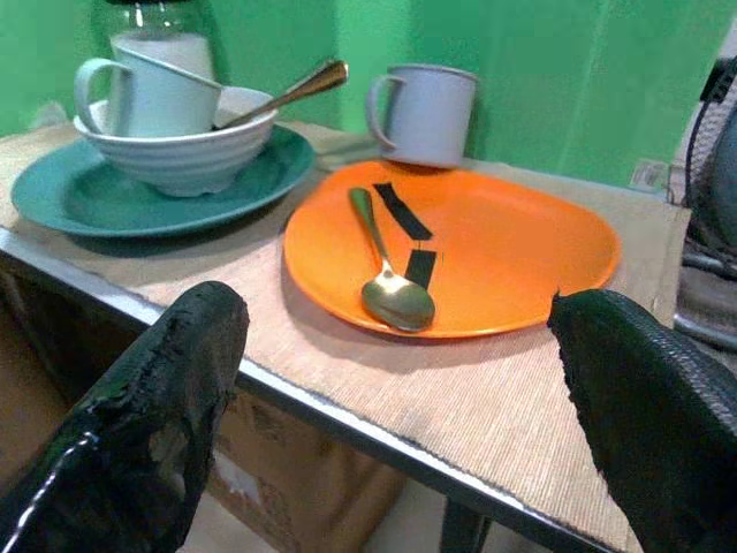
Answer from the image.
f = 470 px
Does the camera see the orange plate at [508, 247] from a shorter distance than the surface at [334, 43]? Answer: Yep
What's the range from the camera to the surface at [141, 74]? (Unit: millimeters) Answer: Approx. 321 mm
What's the range from the camera to the surface at [717, 506]? (Unit: millimeters) Answer: Approx. 57 mm
Let me know the depth of the surface at [344, 78]. (Unit: millimeters) Answer: Approx. 356 mm
Tell me if the surface at [308, 322] is farther away than the surface at [670, 462]. Answer: Yep
Determine the distance from the orange plate at [508, 247] to the surface at [308, 322]. (Unit: millimeters) Answer: Approx. 147 mm
please estimate depth for the surface at [52, 248]
(Unit: millimeters) Answer: Approx. 325 mm
